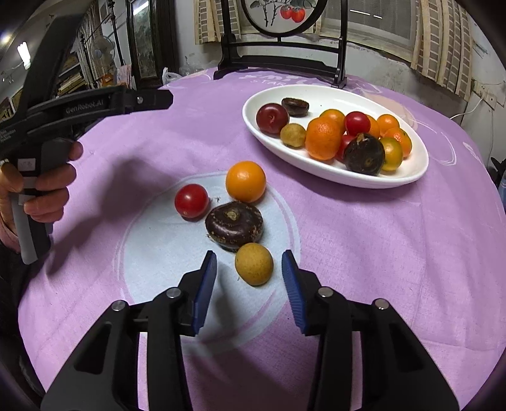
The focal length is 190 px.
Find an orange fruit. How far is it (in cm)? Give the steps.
Pixel: (245, 181)
Edges: (225, 181), (266, 181)
Apparent span = 266 − 225 = 41 px
Actual span ≈ 3.3 cm
Distance from the camera = focal length × actual span / apparent span = 190 × 3.3 / 41 = 15.3 cm
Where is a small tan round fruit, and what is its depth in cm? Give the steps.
Pixel: (253, 259)
Edges: (239, 248), (269, 278)
Apparent span = √((269 − 239)² + (278 − 248)²) = 42 px
Actual span ≈ 2.7 cm
Distance from the camera = focal length × actual span / apparent span = 190 × 2.7 / 42 = 12.2 cm
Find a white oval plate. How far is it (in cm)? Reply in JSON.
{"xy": [322, 97], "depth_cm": 29.2}
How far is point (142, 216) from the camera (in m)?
0.169
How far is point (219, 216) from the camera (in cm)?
13.9
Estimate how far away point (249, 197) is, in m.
0.158
